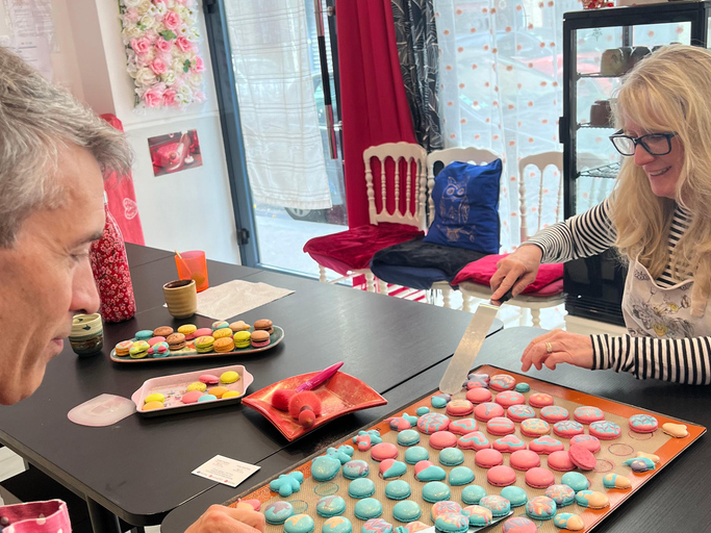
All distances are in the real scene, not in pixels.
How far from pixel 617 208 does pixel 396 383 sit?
0.74 metres

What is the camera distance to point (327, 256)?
148 inches

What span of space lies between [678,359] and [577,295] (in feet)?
5.71

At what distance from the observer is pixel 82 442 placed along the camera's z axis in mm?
1392

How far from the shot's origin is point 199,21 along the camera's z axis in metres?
4.84

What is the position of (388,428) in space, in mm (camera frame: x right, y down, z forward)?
(61, 296, 1322)

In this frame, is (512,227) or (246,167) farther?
(246,167)

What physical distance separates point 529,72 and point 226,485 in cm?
275

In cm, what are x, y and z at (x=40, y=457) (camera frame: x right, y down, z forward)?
(-59, 36, 136)

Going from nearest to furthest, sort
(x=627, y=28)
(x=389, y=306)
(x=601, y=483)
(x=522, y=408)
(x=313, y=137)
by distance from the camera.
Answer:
(x=601, y=483) → (x=522, y=408) → (x=389, y=306) → (x=627, y=28) → (x=313, y=137)

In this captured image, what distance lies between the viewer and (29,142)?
2.50ft

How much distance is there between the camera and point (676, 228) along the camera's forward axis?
168 cm

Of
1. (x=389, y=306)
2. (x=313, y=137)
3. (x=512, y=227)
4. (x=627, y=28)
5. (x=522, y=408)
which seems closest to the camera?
(x=522, y=408)

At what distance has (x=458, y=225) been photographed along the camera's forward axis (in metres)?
3.49

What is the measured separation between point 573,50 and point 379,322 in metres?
1.64

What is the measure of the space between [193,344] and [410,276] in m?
1.73

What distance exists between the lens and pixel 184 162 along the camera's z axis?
4.84 metres

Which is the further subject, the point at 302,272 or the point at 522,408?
the point at 302,272

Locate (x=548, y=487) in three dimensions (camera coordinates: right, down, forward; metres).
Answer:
(0.29, 0.34, 1.10)

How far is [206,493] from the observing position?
118 cm

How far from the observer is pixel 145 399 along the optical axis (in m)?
1.51

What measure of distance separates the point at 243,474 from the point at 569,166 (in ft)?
7.40

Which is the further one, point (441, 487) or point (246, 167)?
point (246, 167)
